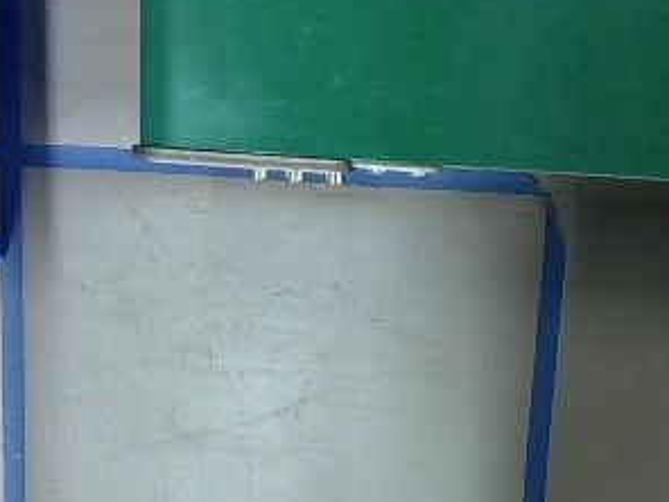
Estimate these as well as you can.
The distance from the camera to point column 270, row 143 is 0.391 m.
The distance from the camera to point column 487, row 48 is 0.379 m.
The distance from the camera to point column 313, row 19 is 0.384 m.
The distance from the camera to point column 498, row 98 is 0.380 m.
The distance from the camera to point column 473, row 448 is 0.470 m.
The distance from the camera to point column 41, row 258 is 0.481 m.
